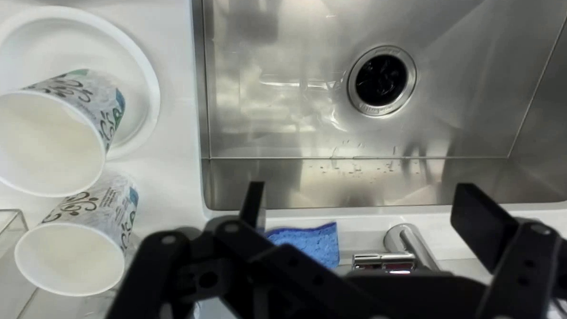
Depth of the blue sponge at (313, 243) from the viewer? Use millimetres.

467 mm.

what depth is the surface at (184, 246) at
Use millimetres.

106 mm.

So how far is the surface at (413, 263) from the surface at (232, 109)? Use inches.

13.7 in.

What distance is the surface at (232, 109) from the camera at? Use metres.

0.565 m.

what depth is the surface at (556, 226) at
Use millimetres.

530 mm.

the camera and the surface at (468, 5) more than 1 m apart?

No.

